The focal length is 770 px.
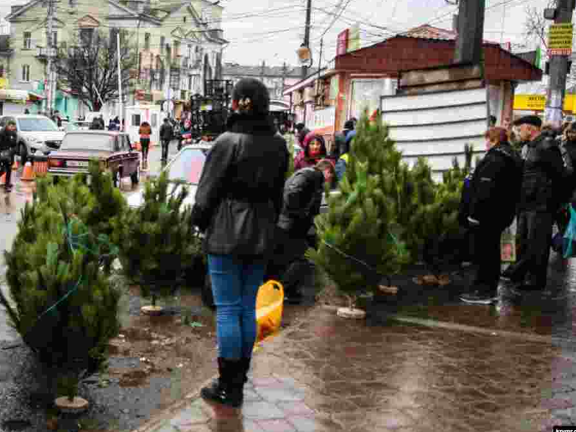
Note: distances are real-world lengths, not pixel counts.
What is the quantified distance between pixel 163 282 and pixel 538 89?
127 ft

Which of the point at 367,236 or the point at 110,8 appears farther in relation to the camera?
the point at 110,8

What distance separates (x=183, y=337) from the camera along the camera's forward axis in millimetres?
6686

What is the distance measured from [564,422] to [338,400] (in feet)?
4.50

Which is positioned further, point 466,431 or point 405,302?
point 405,302

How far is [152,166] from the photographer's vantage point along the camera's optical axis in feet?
103

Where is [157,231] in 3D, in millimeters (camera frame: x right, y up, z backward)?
(-1201, -143, -7072)

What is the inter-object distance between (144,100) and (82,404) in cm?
5676

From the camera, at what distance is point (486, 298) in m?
8.11

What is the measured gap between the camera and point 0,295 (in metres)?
5.07

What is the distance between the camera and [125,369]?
571 cm

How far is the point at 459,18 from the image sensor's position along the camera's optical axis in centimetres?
1053

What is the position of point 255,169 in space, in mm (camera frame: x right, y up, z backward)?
(-189, 276, -4503)

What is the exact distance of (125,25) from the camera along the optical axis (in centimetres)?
7961

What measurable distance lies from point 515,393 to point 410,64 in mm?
24103

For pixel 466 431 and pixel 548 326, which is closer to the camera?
pixel 466 431

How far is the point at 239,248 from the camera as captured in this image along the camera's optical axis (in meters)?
4.48

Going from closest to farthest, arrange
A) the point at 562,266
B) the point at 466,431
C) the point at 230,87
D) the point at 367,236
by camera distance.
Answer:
the point at 466,431, the point at 367,236, the point at 562,266, the point at 230,87

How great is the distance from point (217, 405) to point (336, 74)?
2655 centimetres

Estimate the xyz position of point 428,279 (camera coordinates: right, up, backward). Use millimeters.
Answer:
(1697, -759, -9235)

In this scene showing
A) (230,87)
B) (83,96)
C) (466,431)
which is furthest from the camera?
(83,96)

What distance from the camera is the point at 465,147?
948 cm

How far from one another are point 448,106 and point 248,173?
6.41 metres
